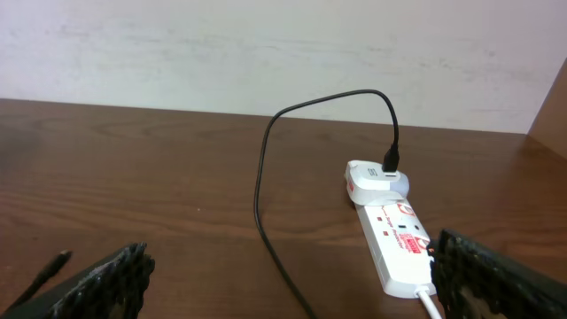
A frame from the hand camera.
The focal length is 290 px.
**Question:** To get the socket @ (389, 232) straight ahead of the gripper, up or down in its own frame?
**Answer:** Down.

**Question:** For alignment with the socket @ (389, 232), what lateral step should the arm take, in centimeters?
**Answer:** Right 11.4 centimeters.

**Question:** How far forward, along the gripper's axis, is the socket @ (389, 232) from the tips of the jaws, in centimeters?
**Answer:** 17.2 centimeters.

